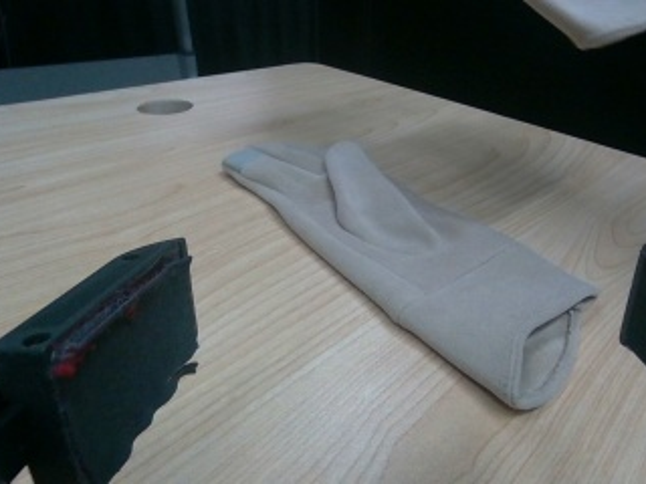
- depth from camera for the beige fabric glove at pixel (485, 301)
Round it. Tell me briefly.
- Looks like 0.20 meters.
